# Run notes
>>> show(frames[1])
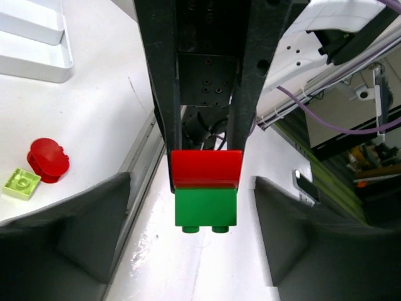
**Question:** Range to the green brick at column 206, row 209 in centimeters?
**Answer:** Approximately 11.9 centimeters.

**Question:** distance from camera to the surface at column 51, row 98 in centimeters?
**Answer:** About 42.5 centimeters from the camera.

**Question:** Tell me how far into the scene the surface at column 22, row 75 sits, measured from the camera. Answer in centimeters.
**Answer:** Somewhere near 40.5 centimeters.

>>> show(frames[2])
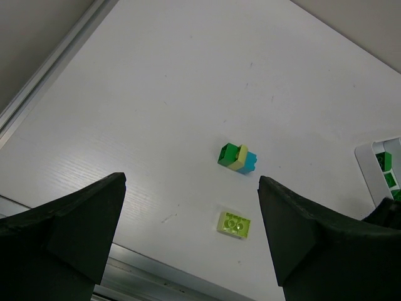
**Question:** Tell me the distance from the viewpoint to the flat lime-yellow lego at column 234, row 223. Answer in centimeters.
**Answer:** 40.2 centimeters.

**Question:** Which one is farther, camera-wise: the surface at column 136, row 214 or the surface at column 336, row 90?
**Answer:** The surface at column 336, row 90, I'd say.

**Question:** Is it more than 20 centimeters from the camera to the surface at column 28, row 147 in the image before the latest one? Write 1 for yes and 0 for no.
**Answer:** 1

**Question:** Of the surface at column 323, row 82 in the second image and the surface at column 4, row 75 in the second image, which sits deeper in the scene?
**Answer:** My answer is the surface at column 323, row 82 in the second image.

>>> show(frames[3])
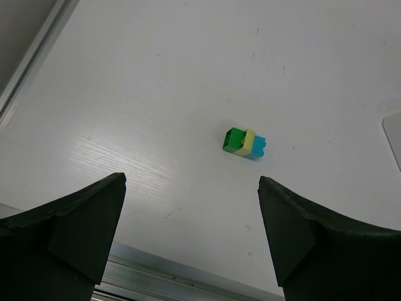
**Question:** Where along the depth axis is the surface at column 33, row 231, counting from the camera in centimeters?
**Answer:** It's about 6.9 centimeters away.

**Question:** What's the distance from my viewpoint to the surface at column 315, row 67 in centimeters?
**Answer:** Maybe 47.3 centimeters.

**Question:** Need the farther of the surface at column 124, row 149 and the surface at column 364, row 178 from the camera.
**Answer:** The surface at column 364, row 178 is farther.

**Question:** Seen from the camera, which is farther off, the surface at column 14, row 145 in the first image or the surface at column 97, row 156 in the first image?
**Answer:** I think the surface at column 97, row 156 in the first image.

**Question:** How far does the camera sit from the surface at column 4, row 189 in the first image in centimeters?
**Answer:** Approximately 31.6 centimeters.

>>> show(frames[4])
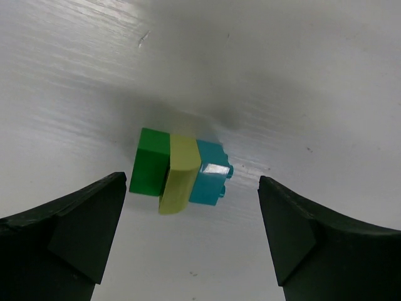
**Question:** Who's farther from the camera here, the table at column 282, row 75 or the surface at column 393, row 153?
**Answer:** That would be the surface at column 393, row 153.

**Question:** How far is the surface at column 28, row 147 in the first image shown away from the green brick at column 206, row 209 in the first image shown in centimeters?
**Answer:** I'd say 36.3 centimeters.

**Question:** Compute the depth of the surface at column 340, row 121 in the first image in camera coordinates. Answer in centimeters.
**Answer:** It's about 330.7 centimeters away.

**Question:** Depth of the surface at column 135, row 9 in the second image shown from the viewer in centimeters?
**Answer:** 48.3 centimeters from the camera.

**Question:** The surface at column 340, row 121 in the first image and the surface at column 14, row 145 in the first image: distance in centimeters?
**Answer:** The distance is about 367.9 centimeters.

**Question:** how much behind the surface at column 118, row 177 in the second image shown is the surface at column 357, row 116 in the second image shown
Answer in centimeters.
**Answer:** The surface at column 357, row 116 in the second image shown sits 45.4 centimeters further back.

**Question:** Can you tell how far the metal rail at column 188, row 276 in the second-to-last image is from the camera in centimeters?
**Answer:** It's 36.5 centimeters away.

